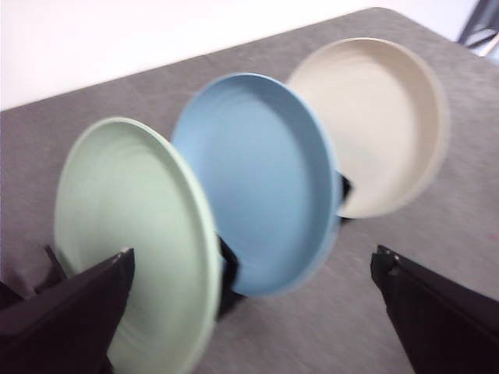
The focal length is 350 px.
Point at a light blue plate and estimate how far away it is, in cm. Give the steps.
Location: (260, 182)
Endpoints: (222, 76), (306, 277)
Apparent size = sqrt((306 - 222)**2 + (277 - 76)**2) = 218 px
Physical size ~ 19.8 cm
Distance from the camera = focal length * physical size / apparent size = 350 * 19.8 / 218 = 31.8 cm
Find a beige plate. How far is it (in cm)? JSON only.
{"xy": [375, 125], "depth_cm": 41.7}
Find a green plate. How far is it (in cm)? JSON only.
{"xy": [133, 234], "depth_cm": 29.4}
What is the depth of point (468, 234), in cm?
45.2
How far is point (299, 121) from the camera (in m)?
0.301
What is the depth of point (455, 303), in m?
0.076
